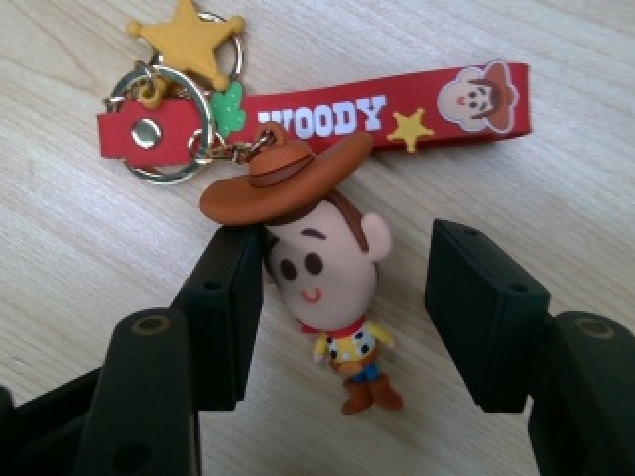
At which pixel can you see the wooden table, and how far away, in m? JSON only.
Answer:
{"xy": [10, 246], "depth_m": 0.121}

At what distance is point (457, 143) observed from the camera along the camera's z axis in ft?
0.370

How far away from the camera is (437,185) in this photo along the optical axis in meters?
0.117

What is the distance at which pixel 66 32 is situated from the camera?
11.7cm

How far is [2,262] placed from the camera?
12.2 centimetres

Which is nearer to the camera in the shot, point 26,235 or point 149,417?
point 149,417

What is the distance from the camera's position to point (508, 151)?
0.115 meters

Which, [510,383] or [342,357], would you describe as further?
[342,357]

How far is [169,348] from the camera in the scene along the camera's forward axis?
62 millimetres

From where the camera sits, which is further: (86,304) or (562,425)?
(86,304)

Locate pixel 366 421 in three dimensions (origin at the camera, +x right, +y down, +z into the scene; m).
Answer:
(0.014, 0.052, 0.121)

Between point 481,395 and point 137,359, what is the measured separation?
2.29 inches

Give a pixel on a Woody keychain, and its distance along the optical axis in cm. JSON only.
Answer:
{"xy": [328, 272], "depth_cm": 8.9}

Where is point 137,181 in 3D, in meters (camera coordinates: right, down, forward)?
(-0.050, -0.016, 0.119)

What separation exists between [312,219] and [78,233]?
0.074 metres

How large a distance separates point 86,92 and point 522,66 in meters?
0.115

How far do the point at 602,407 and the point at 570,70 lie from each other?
94mm

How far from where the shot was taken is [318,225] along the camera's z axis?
0.087 metres

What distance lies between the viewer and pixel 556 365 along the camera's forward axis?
65mm
